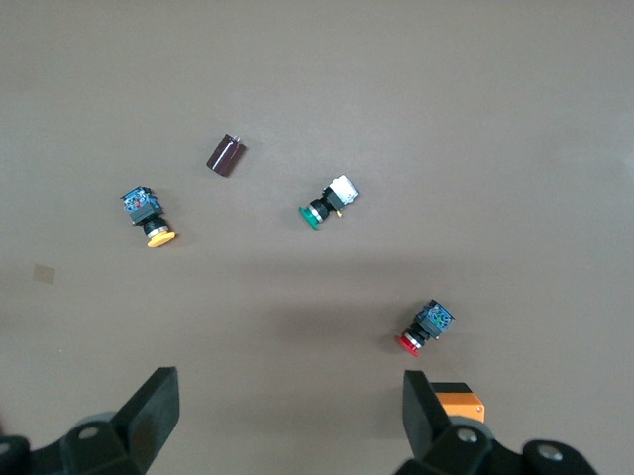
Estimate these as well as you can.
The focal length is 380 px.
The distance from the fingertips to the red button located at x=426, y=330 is 400 mm.
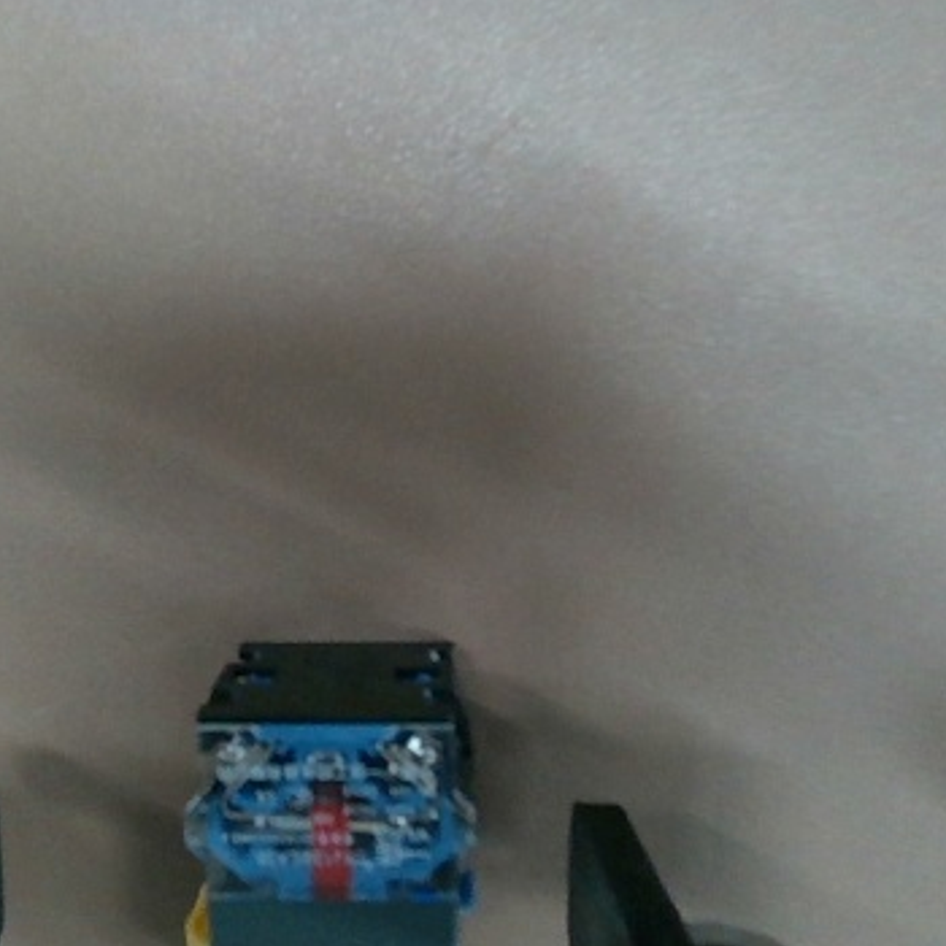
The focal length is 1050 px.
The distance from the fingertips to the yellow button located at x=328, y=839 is 35 mm.
